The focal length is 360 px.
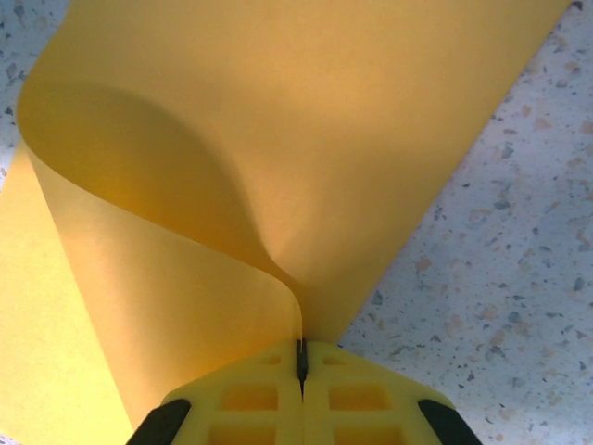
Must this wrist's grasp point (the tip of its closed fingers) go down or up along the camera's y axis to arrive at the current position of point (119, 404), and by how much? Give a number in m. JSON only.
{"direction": "down", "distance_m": 0.018}

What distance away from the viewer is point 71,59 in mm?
86

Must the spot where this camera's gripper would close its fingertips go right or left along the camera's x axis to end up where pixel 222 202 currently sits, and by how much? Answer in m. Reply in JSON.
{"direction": "left", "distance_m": 0.020}

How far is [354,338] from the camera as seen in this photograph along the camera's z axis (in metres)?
0.093

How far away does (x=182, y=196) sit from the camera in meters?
0.089

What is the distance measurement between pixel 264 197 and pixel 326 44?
36mm

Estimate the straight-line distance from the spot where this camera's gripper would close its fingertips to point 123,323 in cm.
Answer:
5.0

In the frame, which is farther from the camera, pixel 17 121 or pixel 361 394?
pixel 17 121

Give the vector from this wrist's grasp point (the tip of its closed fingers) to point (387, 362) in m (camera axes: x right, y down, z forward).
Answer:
(0.022, 0.001, 0.000)

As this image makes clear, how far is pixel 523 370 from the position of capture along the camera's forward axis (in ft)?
0.293

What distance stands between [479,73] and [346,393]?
72 mm

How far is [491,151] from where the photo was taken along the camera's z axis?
0.265 feet

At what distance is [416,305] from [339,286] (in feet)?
0.064

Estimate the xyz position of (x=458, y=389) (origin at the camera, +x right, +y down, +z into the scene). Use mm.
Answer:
(41, 42, 92)

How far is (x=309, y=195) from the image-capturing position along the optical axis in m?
0.086

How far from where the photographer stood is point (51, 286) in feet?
0.328

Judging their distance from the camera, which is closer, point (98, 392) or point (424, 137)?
point (424, 137)

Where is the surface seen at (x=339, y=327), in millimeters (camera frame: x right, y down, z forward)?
(11, 26, 91)

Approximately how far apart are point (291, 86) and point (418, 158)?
0.033 meters

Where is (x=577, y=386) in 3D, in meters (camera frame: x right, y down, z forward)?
(0.069, 0.039, 0.089)

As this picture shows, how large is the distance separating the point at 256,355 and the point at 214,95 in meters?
0.060

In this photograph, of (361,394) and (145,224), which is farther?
(145,224)

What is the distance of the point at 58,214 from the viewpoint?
0.312 feet

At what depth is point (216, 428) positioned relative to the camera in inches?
2.25

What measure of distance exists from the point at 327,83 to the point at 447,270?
0.052 meters
